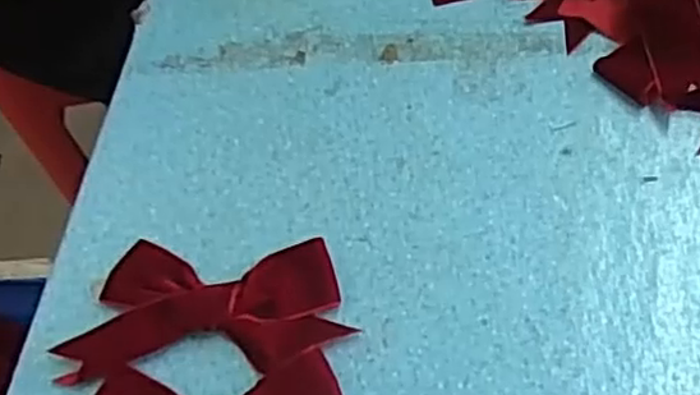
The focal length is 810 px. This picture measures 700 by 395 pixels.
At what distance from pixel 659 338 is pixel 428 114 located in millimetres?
185

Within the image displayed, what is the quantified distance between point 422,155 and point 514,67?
8.0 cm

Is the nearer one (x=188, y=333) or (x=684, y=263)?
(x=684, y=263)

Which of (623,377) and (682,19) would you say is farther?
(682,19)

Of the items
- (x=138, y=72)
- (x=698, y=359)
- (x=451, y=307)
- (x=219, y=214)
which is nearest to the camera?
(x=698, y=359)

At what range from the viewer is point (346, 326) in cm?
42.5

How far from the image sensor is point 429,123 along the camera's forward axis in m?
0.472

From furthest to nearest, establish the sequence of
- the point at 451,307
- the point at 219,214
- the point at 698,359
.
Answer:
the point at 219,214 > the point at 451,307 > the point at 698,359

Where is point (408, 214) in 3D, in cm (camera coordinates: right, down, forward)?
(3.3, 0.9, 44.9)

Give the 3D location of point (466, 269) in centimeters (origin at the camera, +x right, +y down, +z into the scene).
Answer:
(6.3, 3.8, 42.8)

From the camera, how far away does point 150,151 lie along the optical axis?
1.646ft

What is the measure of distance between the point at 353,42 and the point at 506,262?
0.176 metres

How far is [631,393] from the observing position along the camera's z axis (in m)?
0.379

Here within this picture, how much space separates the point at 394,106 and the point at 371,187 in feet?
0.178

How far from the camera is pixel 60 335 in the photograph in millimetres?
463

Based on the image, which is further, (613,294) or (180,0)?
(180,0)

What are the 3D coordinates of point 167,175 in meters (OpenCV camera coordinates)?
(-0.101, -0.013, 0.492)

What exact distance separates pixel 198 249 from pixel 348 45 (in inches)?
6.04

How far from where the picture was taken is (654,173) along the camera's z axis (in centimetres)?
42.5

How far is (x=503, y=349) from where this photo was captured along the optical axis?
0.404 metres

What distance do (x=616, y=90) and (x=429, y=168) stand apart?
120 mm

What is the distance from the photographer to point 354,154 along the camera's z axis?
0.473 metres

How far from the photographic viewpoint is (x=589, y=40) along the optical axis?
18.59 inches
